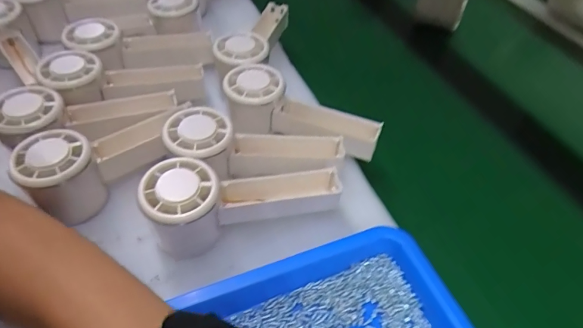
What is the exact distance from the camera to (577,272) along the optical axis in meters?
0.553

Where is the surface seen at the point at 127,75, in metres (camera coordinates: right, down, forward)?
(-0.164, -0.088, 0.404)

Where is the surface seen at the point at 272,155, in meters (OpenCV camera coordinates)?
(-0.016, -0.007, 0.352)

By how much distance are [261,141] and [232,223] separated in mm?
79

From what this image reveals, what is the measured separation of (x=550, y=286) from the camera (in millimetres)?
565

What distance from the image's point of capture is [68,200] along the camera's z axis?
31.2 cm

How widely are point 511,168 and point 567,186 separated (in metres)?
0.075

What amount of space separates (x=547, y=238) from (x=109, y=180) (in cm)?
56.0

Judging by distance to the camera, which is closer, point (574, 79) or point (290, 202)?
point (290, 202)

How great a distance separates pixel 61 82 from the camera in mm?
363

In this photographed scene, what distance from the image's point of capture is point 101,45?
39.9 centimetres

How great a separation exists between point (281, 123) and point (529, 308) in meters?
0.468

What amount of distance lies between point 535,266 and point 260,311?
0.462m

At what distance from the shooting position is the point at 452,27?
562 millimetres

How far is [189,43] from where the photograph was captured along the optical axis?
18.48 inches

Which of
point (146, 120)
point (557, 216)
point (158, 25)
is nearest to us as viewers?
point (146, 120)

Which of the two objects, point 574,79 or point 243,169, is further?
point 574,79

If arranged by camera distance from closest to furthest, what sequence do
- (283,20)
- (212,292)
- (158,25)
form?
(212,292) → (158,25) → (283,20)

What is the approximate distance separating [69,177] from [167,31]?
223 mm

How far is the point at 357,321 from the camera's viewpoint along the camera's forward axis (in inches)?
11.37

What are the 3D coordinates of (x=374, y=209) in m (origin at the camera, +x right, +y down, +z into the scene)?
(0.087, 0.047, 0.422)

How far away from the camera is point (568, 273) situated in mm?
557

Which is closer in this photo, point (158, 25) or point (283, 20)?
point (158, 25)
